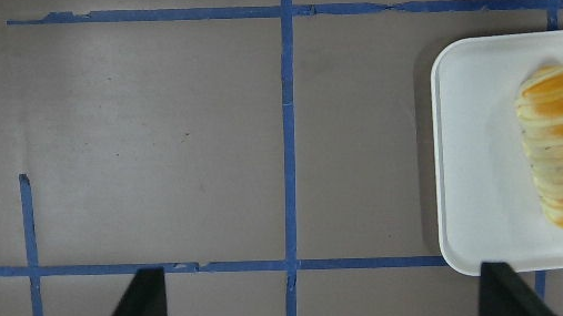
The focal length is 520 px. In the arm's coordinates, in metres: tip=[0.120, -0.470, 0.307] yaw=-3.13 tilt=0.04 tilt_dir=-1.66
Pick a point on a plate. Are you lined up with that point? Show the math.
Plate: pixel (492, 220)
Going straight down, the gripper lands at: (296, 132)
Gap right in the picture ≈ 0.180 m
Gap up in the picture ≈ -0.086 m
Picture right, in the arm's axes = (cos(yaw), sin(yaw)) = (cos(-3.13), sin(-3.13)) = (-1.000, -0.012)
Picture up, in the arm's axes = (-sin(yaw), cos(yaw)) = (0.012, -1.000)
Move = gap right × picture right + gap up × picture up = 0.180 × (-1.000, -0.012) + (-0.086) × (0.012, -1.000) = (-0.181, 0.084) m
Target = tip + move = (0.120, -0.470) + (-0.181, 0.084) = (-0.061, -0.386) m
Length of the move = √((-0.181)² + 0.084²) = 0.200 m
Lined up (within 0.02 m)? 0.200 ≥ 0.02, so no
